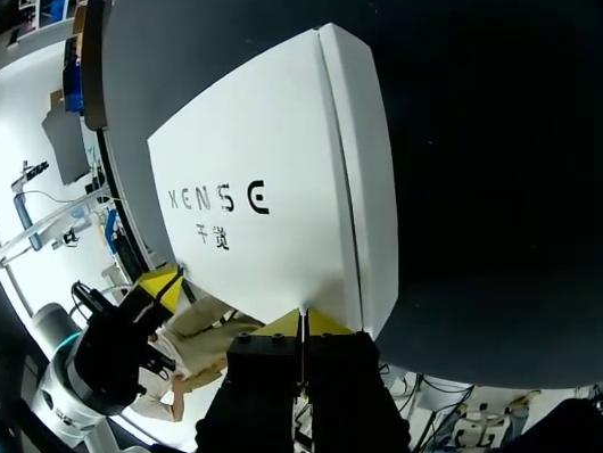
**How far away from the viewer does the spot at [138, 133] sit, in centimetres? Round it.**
about 30 centimetres

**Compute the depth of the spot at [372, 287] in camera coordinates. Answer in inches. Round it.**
about 4 inches

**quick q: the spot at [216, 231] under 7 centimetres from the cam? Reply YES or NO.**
NO

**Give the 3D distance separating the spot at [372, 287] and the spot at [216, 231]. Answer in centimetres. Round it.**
about 9 centimetres

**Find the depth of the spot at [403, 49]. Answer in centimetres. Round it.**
about 7 centimetres

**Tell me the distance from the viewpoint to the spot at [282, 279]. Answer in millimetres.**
about 107 millimetres

